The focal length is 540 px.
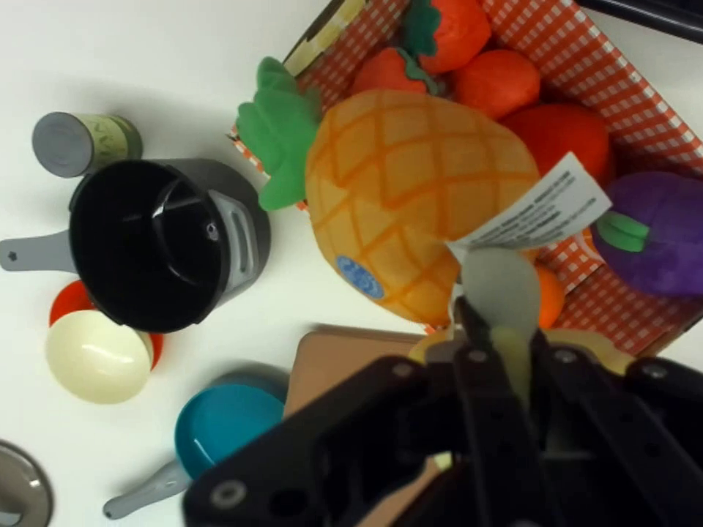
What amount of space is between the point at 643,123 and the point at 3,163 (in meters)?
0.472

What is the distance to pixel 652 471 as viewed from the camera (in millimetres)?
79

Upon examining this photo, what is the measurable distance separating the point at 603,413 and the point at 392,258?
0.297ft

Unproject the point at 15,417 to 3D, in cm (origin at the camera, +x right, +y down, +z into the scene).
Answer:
(-30.6, 14.1, 51.5)

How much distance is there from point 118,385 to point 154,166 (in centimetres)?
19.6

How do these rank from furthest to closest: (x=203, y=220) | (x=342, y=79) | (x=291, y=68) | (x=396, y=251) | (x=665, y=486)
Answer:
(x=203, y=220)
(x=342, y=79)
(x=291, y=68)
(x=396, y=251)
(x=665, y=486)

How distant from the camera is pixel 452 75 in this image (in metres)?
0.345

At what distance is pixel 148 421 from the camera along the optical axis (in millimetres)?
490

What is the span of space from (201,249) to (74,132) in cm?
11.8

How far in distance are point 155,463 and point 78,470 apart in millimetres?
78

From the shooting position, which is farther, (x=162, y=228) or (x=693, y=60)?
(x=162, y=228)

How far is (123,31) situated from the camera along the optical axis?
1.348 ft

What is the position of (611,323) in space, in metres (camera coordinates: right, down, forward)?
(0.168, 0.039, 0.337)

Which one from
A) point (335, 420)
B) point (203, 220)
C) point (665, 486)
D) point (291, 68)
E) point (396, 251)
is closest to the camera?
point (665, 486)

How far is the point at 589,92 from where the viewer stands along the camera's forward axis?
0.316 m

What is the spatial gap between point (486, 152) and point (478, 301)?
0.185 feet

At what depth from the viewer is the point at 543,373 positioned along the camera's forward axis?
12.2cm

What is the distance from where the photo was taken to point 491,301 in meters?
0.148

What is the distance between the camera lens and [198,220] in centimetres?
43.2

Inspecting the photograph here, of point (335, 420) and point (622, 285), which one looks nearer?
point (335, 420)

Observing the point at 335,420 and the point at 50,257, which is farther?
the point at 50,257

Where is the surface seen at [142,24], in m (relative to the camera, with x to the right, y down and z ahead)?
(-0.153, -0.176, 0.408)

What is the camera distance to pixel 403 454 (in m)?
0.122
